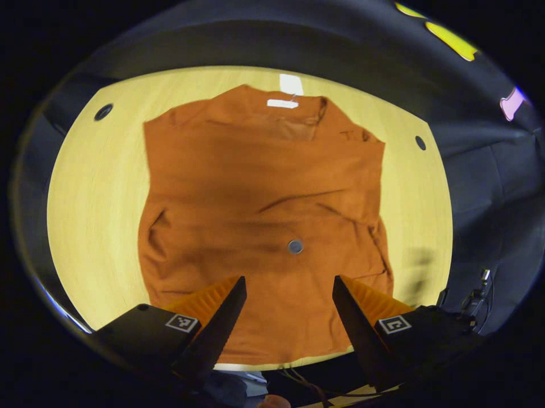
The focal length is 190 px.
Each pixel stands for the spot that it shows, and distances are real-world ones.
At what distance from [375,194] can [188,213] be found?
0.300m

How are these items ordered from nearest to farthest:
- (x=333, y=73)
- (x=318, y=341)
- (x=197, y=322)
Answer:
(x=197, y=322)
(x=318, y=341)
(x=333, y=73)

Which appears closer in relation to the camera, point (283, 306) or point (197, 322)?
point (197, 322)

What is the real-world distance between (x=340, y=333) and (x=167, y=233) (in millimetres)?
319

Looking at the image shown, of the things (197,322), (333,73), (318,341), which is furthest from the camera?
(333,73)

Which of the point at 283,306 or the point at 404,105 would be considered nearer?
the point at 283,306

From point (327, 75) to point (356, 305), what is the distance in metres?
0.468

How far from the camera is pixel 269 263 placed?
0.759 feet

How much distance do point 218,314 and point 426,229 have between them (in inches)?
17.39

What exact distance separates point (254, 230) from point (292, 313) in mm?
146

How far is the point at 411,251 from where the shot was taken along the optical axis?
0.927 ft

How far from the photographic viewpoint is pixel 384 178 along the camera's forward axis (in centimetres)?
30.0

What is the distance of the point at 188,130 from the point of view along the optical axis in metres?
0.234

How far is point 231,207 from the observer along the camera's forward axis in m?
0.235

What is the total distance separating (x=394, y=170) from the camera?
1.015ft

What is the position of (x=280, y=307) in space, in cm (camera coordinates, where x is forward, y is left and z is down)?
(21.4, -0.7, 16.3)

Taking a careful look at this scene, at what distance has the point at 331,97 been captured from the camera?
1.018ft

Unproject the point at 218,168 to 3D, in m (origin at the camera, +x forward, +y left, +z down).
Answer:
(0.237, 0.074, -0.055)

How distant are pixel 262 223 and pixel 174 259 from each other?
0.448 feet

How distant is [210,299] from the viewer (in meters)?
0.096

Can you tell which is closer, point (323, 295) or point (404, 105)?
point (323, 295)

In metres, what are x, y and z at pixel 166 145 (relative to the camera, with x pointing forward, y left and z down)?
(0.227, 0.162, -0.098)

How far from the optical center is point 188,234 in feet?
0.721
